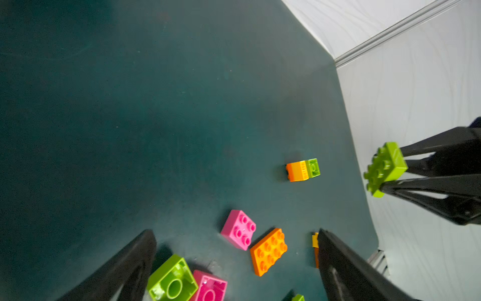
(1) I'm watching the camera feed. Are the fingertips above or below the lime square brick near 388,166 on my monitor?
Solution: The fingertips appear below the lime square brick near 388,166 in the 2D image.
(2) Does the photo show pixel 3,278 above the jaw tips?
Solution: No.
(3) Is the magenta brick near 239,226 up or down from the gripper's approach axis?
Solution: In the end effector's frame, the vertical direction toward the magenta brick near 239,226 is down.
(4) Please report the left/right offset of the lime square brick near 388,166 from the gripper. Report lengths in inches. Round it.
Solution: From here, 6 inches to the right.
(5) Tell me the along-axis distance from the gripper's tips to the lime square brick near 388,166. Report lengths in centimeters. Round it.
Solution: About 8 centimeters, forward only.
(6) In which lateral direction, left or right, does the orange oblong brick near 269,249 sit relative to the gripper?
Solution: My answer: right.
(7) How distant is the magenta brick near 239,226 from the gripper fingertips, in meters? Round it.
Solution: About 0.11 meters from the magenta brick near 239,226.
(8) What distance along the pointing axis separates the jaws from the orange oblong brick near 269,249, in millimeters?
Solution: 83 millimeters more.
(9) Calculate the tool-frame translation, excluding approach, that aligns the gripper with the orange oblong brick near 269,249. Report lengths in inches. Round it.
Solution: Shift 2 inches to the right and 5 inches down.
